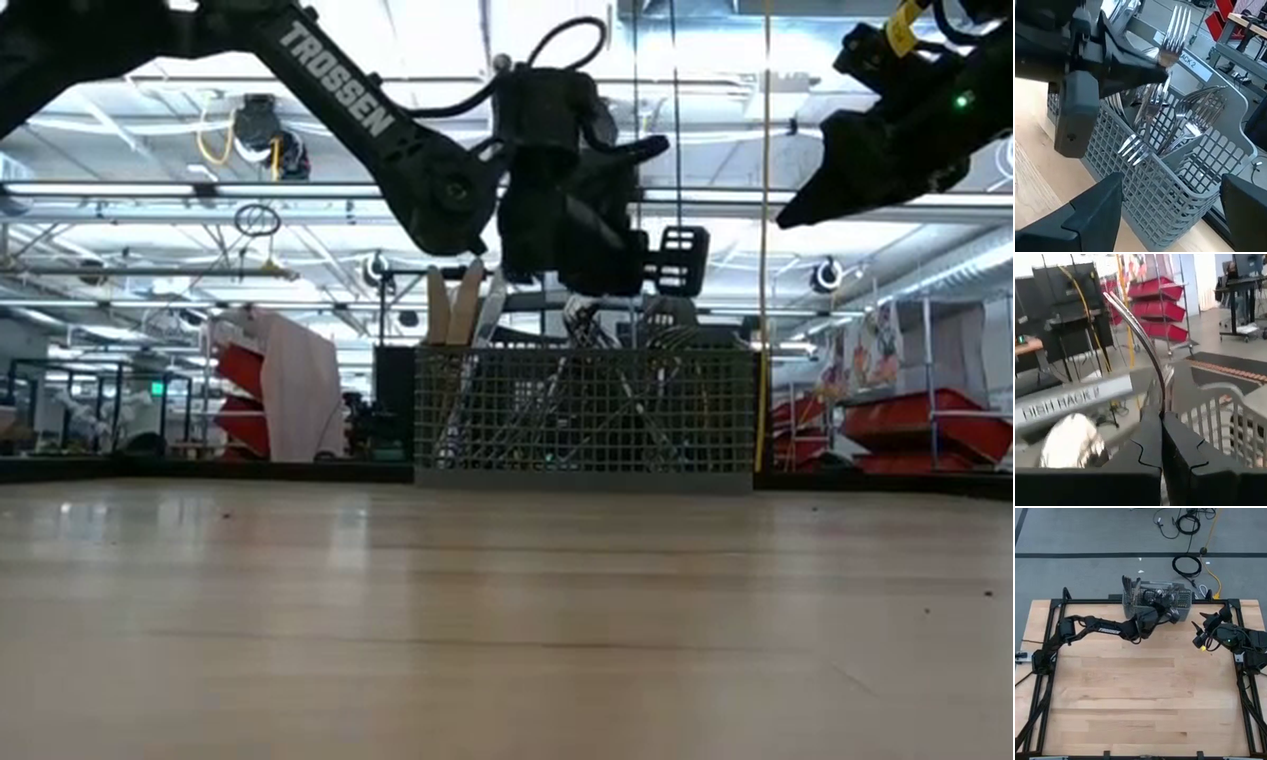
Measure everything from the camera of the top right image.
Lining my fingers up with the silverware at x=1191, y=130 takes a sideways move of 0.040 metres right.
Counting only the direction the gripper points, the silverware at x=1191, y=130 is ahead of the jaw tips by 0.190 metres.
